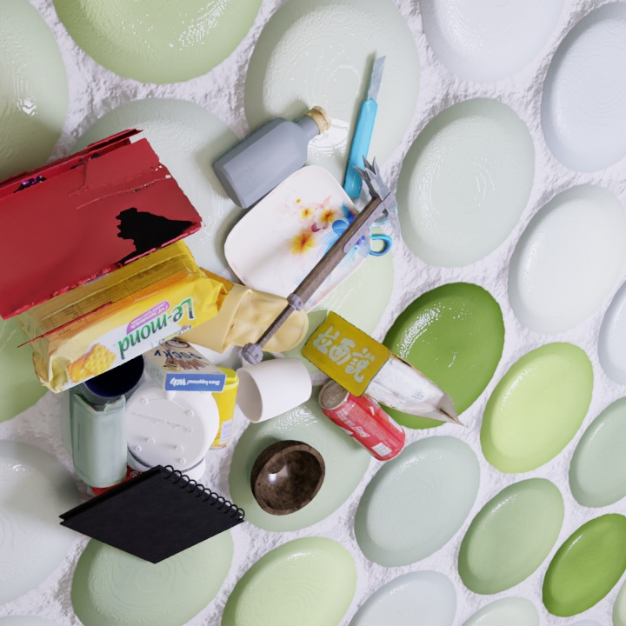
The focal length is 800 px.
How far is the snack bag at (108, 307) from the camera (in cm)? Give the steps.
Opposite edges: (34, 371), (225, 283)
True size ≈ 24.9 cm
Size in the image = √((225 − 34)² + (371 − 283)²) = 210 px
Distance = focal length × true size / size in the image = 800 × 24.9 / 210 = 94.9 cm
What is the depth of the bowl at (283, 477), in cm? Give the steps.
Opposite edges: (249, 476), (324, 476)
True size ≈ 11.5 cm
Size in the image = 324 − 249 = 75 px
Distance = focal length × true size / size in the image = 800 × 11.5 / 75 = 122.7 cm
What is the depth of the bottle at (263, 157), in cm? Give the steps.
Opposite edges: (224, 189), (325, 115)
True size ≈ 16.4 cm
Size in the image = √((325 − 224)² + (189 − 115)²) = 125 px
Distance = focal length × true size / size in the image = 800 × 16.4 / 125 = 105.0 cm
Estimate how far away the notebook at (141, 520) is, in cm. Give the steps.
Opposite edges: (60, 523), (243, 513)
True size ≈ 25.3 cm
Size in the image = √((243 − 60)² + (523 − 513)²) = 183 px
Distance = focal length × true size / size in the image = 800 × 25.3 / 183 = 110.6 cm
